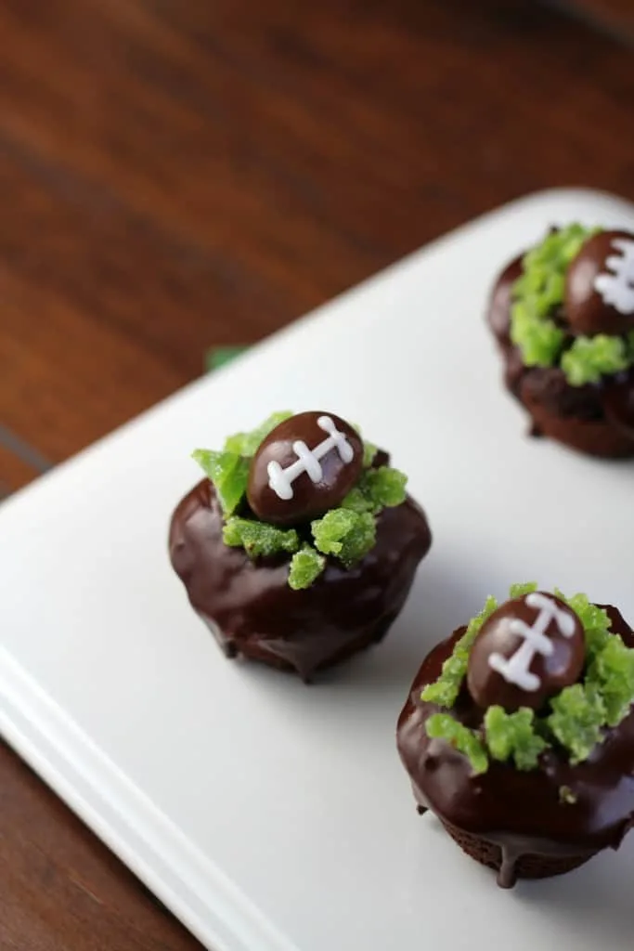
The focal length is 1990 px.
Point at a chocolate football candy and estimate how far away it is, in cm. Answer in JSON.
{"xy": [525, 654], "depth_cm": 31.7}
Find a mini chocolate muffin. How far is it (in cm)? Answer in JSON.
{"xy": [299, 542], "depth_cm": 34.8}
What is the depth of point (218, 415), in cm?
40.5
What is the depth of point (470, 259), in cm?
43.8
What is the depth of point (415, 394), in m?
0.413
